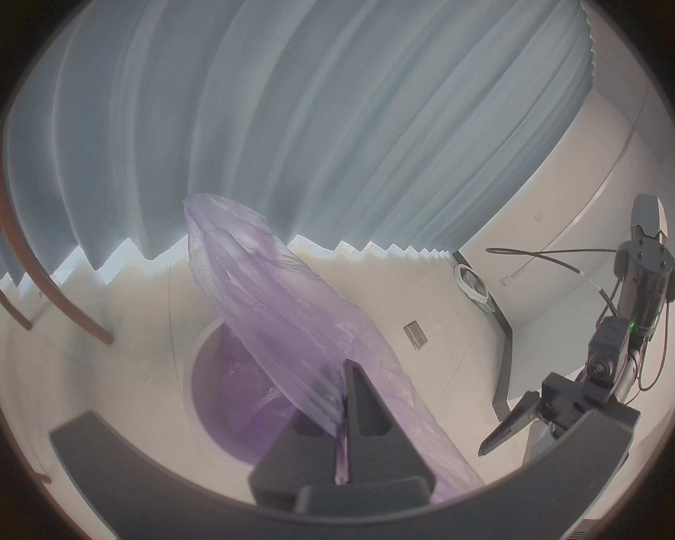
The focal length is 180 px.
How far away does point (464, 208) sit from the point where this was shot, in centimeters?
96.6 centimeters
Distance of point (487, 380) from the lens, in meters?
0.786 meters
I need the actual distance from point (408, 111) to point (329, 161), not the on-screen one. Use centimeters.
28.4 centimeters
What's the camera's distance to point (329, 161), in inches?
16.2 inches
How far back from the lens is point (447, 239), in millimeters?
1315 millimeters
